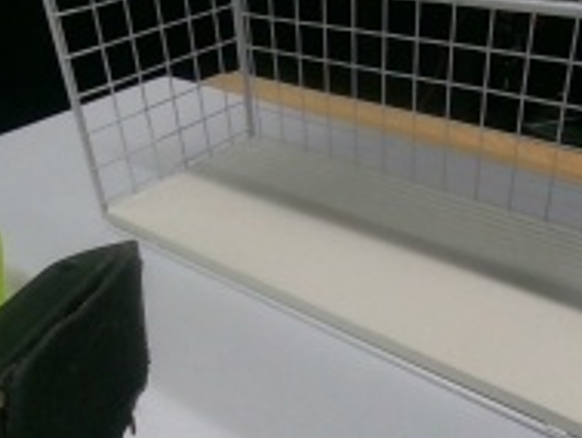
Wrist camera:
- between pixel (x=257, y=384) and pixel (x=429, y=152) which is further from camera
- That's pixel (x=429, y=152).
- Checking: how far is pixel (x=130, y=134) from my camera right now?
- Looks like 62.3 cm.
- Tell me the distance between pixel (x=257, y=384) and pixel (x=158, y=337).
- Best guess: 7.2 cm.
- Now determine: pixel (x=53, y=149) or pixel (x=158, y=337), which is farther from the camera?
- I think pixel (x=53, y=149).
